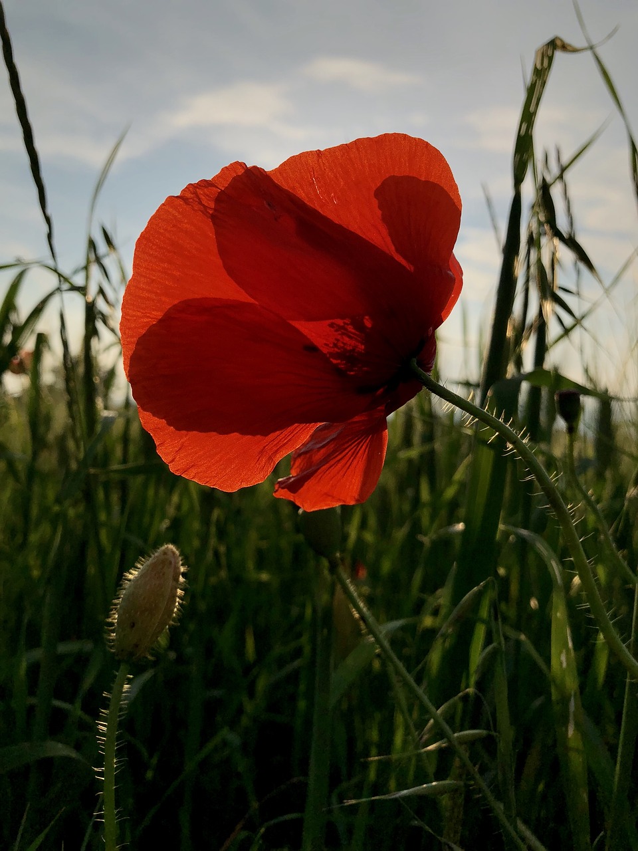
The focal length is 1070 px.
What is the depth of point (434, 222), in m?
0.168
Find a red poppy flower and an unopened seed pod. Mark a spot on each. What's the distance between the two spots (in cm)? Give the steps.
Red poppy flower: pixel (292, 315), depth ~ 17.3 cm
Unopened seed pod: pixel (147, 604), depth ~ 17.8 cm
Gap in the image plane ~ 5.3 cm
Depth gap = 17.8 - 17.3 = 0.5 cm
Straight-line distance = sqrt(gap in the image plane**2 + depth gap**2) = sqrt(5.3**2 + 0.5**2) = 5.3 cm
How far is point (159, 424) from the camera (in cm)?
17.5
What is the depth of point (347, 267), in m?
0.170
